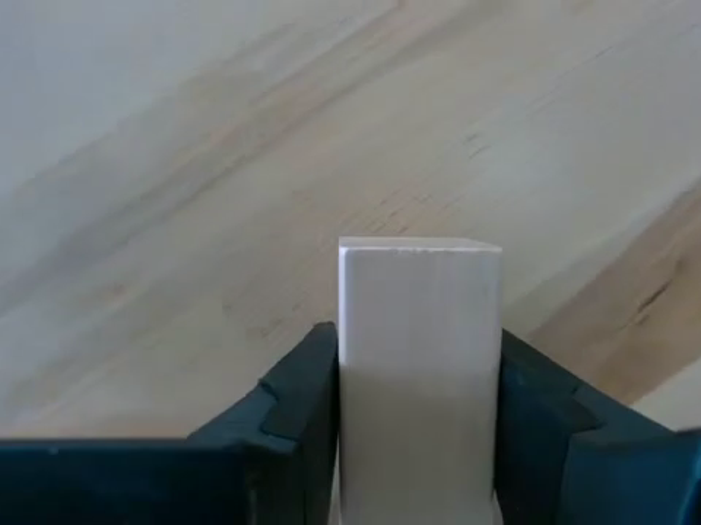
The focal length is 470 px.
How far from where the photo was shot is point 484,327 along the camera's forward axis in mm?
81

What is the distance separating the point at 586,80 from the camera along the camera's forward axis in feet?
0.39

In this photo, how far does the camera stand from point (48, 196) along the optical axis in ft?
0.36

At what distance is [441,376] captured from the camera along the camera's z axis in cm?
8.1

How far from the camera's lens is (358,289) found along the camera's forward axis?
0.08 metres

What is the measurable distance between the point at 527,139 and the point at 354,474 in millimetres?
90

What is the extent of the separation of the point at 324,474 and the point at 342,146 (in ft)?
0.24

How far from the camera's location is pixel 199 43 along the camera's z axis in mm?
111

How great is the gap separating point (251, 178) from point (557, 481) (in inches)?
3.48

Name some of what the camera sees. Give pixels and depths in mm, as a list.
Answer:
- tan block [416,336]: 81 mm

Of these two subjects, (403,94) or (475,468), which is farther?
(403,94)

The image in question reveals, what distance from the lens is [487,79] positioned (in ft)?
0.38

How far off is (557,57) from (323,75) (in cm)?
5.9

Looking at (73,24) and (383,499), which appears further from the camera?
(73,24)

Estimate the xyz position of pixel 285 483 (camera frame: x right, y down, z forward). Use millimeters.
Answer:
(-8, 29, 61)

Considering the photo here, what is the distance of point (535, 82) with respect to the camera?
4.64 inches

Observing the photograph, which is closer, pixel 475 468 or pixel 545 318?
pixel 475 468

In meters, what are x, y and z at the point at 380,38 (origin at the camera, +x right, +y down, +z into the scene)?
(0.007, -0.054, 0.114)
